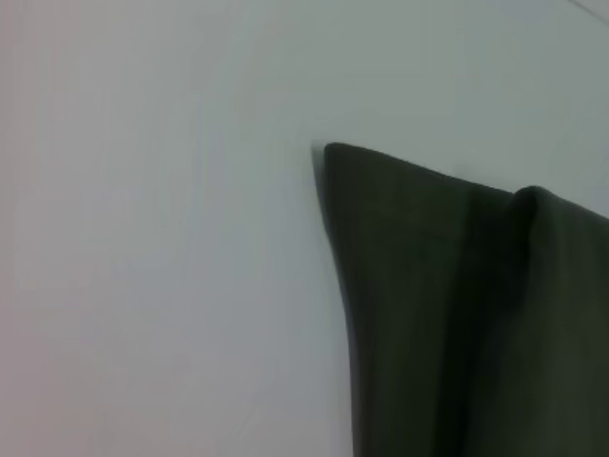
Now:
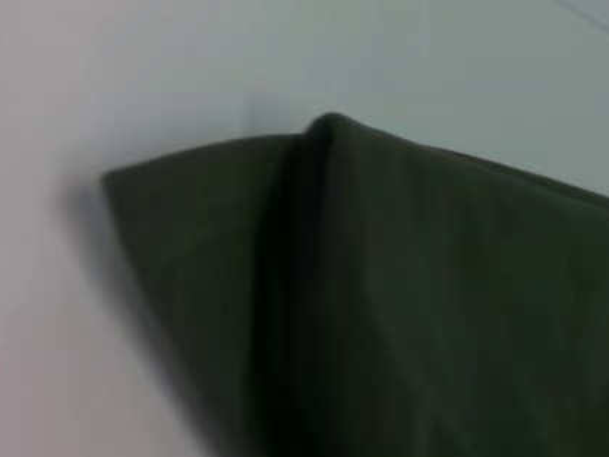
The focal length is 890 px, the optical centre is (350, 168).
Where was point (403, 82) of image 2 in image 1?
[574, 160]
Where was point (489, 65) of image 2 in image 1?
out of view
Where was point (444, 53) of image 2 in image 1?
[605, 132]
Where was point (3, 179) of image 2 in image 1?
[290, 249]
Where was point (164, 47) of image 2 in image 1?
[393, 135]
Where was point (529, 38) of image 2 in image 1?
out of view
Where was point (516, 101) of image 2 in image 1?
out of view
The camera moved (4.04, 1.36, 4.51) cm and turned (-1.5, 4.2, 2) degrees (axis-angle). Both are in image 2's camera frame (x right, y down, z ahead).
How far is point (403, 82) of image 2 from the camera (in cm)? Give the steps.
Same point in image 1: (574, 160)
Lens distortion: small
Without the rotation = (574, 160) rotated by (1.5, -4.2, -2) degrees = (505, 130)
Disparity in x = 505 − 403 = 102 px
Pixels from centre = 505 − 350 = 155 px
Depth = (focal length × move right − pixels from centre × move ahead) / disparity = (890 × 4.04 − 155 × 4.51) / 102 = (3595.6 − 699.05) / 102 = 2896.55 / 102 = 28.4 cm
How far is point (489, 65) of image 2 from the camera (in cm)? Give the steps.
Same point in image 1: out of view, so can't triangulate
Depth by eye ≈ 32.5 cm
